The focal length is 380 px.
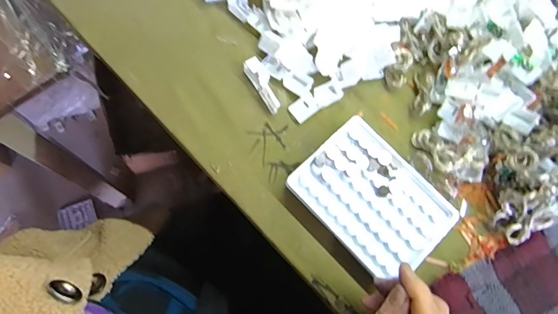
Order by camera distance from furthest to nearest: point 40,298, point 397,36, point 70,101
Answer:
1. point 70,101
2. point 397,36
3. point 40,298

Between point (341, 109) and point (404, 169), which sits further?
point (341, 109)

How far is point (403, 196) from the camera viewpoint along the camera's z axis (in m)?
0.341

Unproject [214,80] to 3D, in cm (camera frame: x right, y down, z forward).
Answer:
(-6.4, -7.6, 37.9)

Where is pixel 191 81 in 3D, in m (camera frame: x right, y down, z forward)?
(-0.087, -0.075, 0.375)

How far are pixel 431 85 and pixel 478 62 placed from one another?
0.176 feet

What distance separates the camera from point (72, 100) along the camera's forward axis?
1.073 m

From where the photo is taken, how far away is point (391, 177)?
343mm

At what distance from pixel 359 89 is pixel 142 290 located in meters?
0.302

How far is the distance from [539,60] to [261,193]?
29.3 cm

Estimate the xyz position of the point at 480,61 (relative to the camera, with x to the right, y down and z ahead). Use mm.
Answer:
(205, -97, 385)

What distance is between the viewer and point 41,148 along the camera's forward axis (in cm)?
59.1

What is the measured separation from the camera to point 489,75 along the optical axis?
0.363m

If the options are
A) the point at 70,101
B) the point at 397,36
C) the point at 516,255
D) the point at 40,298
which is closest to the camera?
the point at 40,298

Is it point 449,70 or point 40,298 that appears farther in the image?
point 449,70

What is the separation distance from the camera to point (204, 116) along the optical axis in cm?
36.7

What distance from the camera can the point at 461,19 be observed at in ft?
1.288

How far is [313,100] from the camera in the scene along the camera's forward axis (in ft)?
1.224

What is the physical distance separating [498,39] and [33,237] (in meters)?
0.525

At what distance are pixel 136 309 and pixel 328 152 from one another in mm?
239

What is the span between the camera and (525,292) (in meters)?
0.329

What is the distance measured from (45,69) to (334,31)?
1.010 ft
